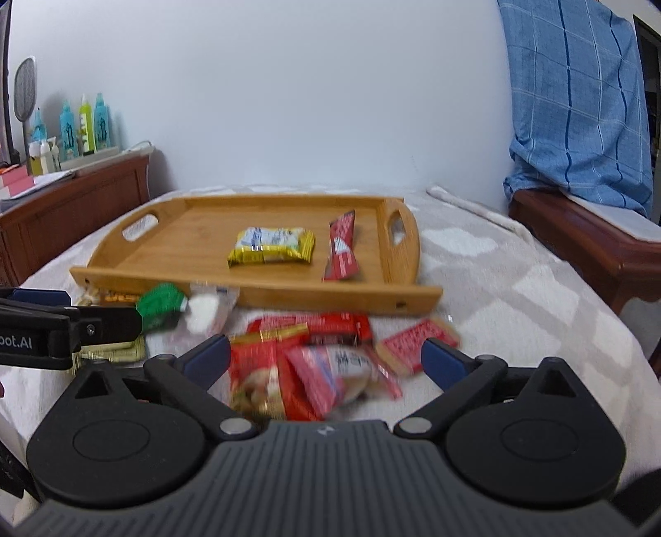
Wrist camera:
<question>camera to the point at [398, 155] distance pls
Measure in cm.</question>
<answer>Its depth is about 69.5 centimetres.</answer>
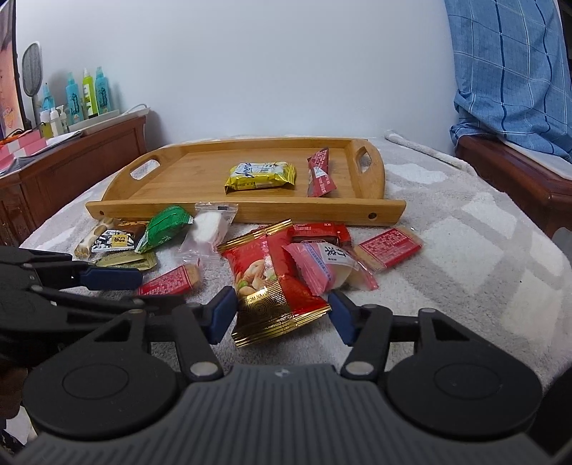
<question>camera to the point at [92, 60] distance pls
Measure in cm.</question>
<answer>Its depth is about 67.5 centimetres.</answer>
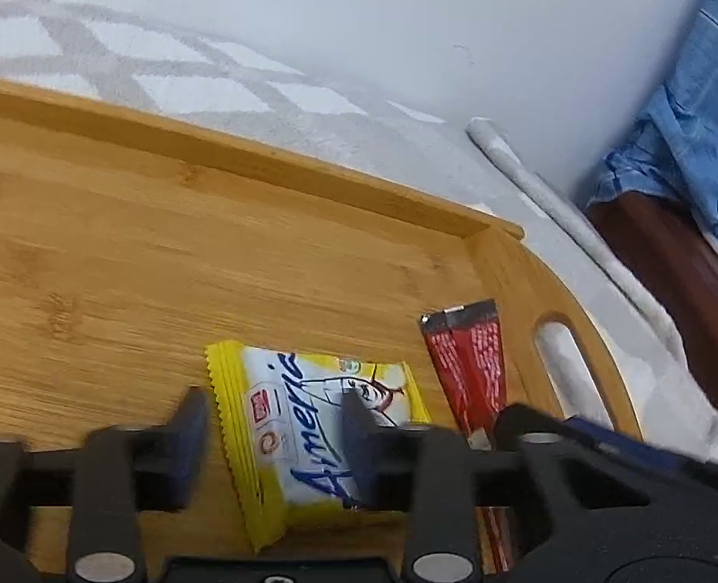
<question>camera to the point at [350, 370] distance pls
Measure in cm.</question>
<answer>Its depth is about 21.5 centimetres.</answer>
